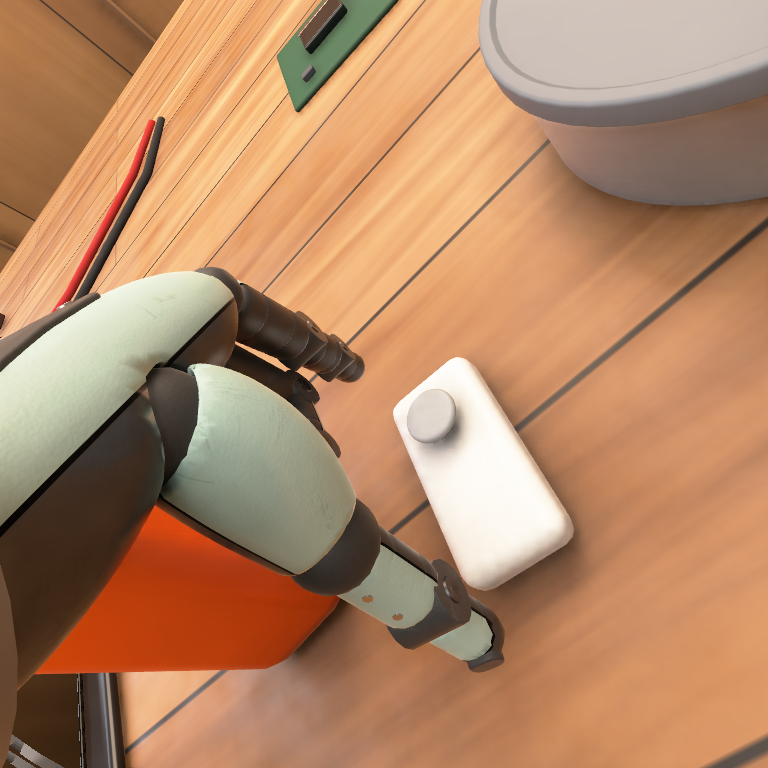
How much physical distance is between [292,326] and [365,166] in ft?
0.692

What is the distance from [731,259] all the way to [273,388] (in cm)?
14.3

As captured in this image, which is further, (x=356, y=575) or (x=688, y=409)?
(x=688, y=409)

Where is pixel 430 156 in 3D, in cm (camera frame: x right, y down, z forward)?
(2.5, -12.3, 27.4)

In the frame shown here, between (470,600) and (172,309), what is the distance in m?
0.086

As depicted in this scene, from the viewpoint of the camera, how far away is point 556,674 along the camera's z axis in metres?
0.143

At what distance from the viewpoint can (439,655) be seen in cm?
16.6

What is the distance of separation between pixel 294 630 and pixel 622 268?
174mm

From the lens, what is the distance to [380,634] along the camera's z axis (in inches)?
7.21

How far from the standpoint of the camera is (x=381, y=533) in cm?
9.9

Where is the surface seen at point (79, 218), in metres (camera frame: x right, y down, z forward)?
(-0.499, -0.271, 0.830)

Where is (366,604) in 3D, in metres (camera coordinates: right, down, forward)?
(-0.003, 0.042, 0.098)

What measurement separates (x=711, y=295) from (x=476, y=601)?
0.116 meters

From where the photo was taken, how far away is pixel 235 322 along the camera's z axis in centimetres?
10.5

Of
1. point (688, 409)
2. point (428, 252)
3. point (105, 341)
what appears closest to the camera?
point (105, 341)

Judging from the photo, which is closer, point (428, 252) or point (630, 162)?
point (630, 162)

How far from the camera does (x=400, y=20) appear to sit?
0.358 meters

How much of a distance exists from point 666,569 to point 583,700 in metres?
0.042

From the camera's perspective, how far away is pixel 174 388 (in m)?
0.075

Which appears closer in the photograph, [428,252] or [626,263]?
[626,263]

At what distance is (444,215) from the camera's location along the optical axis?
24.8 centimetres

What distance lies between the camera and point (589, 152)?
171 mm

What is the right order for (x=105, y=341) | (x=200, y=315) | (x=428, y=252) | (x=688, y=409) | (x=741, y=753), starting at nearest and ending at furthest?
1. (x=105, y=341)
2. (x=200, y=315)
3. (x=741, y=753)
4. (x=688, y=409)
5. (x=428, y=252)
